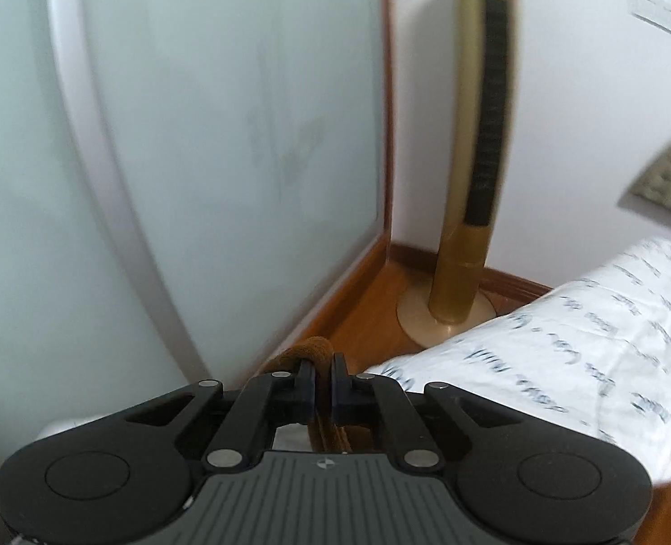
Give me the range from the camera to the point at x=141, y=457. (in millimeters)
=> Approximately 49 millimeters
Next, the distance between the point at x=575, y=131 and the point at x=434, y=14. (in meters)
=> Approximately 0.50 meters
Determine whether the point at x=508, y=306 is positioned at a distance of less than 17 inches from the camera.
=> No
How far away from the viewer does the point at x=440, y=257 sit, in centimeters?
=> Approximately 88 centimeters
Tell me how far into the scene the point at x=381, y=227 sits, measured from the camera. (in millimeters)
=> Approximately 1086 millimeters
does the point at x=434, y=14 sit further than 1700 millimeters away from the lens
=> No
